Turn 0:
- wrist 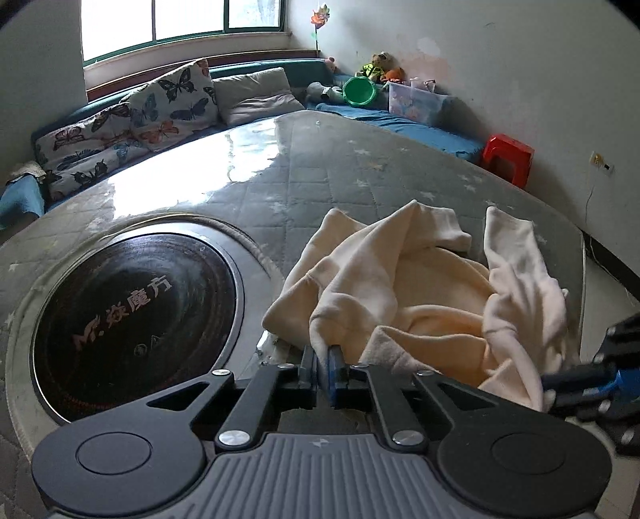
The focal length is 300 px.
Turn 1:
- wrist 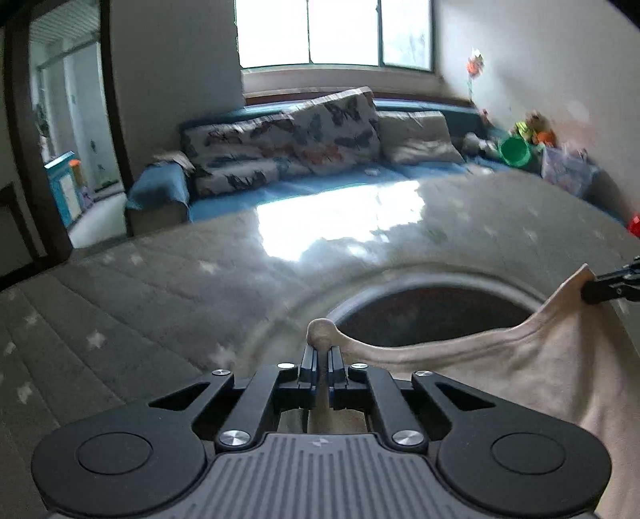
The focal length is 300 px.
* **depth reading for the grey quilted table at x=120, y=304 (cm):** 26
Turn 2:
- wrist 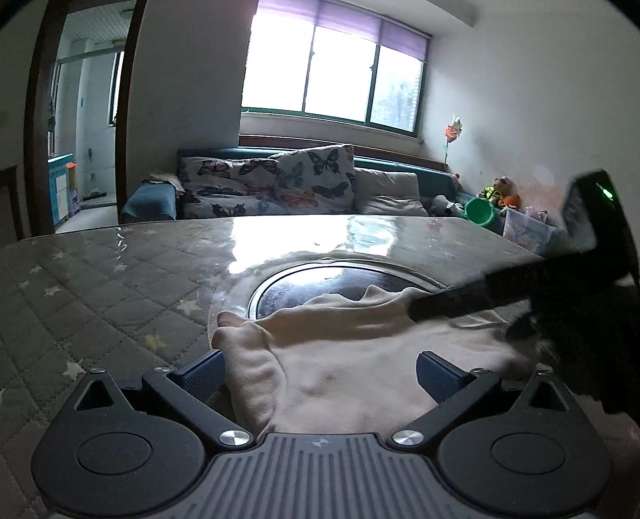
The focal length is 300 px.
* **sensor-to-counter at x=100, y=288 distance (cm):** 28
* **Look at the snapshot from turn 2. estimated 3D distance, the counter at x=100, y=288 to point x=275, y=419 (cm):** 28
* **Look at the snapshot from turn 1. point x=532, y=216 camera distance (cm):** 39
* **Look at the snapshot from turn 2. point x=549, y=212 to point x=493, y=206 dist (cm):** 48
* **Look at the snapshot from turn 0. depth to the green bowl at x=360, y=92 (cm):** 188
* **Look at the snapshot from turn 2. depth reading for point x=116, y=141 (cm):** 145
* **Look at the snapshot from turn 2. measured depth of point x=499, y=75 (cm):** 182
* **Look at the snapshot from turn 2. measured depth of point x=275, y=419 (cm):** 14
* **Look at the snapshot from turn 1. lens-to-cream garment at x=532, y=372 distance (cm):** 15
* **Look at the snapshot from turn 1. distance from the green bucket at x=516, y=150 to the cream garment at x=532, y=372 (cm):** 224
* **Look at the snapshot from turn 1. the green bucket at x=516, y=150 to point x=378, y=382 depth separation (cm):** 157
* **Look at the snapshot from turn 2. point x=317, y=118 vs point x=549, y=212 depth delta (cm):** 78
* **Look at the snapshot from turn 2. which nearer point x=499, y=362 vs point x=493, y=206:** point x=499, y=362
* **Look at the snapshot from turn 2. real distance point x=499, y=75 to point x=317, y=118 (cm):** 182
